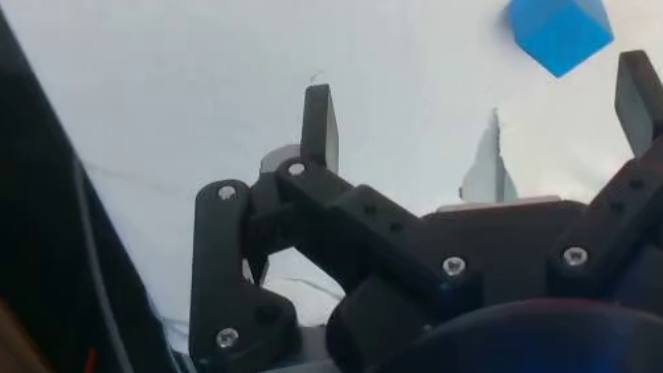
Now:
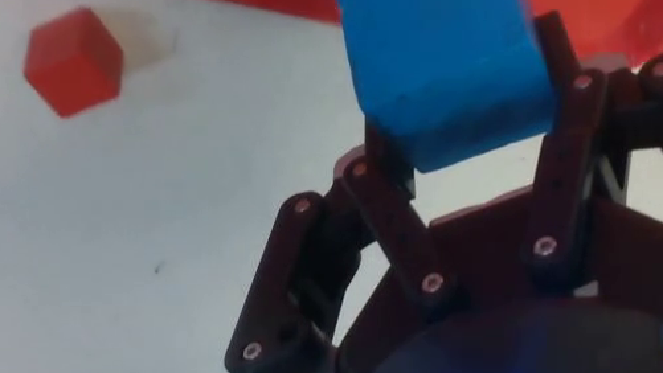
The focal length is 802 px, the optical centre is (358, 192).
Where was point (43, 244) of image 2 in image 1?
[244, 35]
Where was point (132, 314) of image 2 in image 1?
[281, 118]
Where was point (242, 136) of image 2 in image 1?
out of view
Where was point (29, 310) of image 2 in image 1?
[212, 94]
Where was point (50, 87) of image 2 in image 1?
out of view
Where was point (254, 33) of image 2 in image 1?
out of view
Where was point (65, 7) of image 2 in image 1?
out of view
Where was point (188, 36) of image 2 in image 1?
out of view
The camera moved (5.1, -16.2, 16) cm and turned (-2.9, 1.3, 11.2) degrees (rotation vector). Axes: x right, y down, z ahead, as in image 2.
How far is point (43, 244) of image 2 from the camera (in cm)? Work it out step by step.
Same point in image 1: (244, 35)
Lens distortion: small
Without the rotation = (244, 35) rotated by (2.9, -1.3, -11.2) degrees = (191, 19)
Shift in y = 19 - 244 = -225 px
Pixels from centre = 19 - 192 = -173 px
Depth = (focal length · move down - pixels from centre · move ahead) / shift = (802 · (-16.2) - (-173) · 16) / (-225) = (-12992.4 - (-2768)) / (-225) = -10224.4 / (-225) = 45.4 cm
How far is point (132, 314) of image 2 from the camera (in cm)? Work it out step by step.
Same point in image 1: (281, 118)
Lens distortion: small
Without the rotation = (281, 118) rotated by (2.9, -1.3, -11.2) degrees = (245, 95)
Shift in y = 95 - 314 = -219 px
Pixels from centre = 95 - 192 = -97 px
Depth = (focal length · move down - pixels from centre · move ahead) / shift = (802 · (-16.2) - (-97) · 16) / (-219) = (-12992.4 - (-1552)) / (-219) = -11440.4 / (-219) = 52.2 cm
